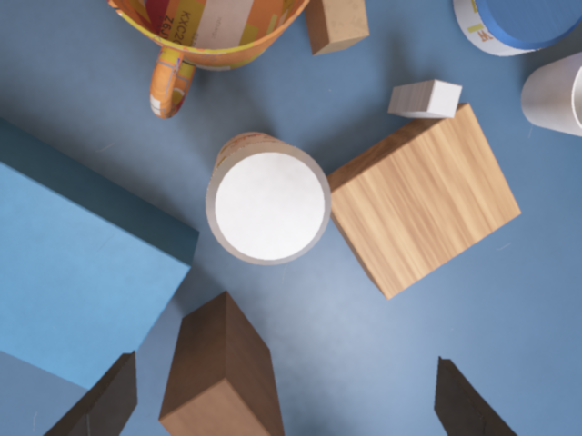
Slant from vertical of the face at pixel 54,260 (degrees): 90
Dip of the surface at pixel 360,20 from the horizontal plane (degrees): 0
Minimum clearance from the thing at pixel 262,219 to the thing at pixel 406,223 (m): 0.017
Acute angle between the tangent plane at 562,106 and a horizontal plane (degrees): 83
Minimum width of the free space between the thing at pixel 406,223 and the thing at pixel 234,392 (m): 0.095
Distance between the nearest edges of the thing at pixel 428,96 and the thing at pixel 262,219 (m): 0.079
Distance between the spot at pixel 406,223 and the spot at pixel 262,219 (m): 0.138
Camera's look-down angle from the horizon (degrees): 75
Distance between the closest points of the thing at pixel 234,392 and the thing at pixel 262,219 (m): 0.066
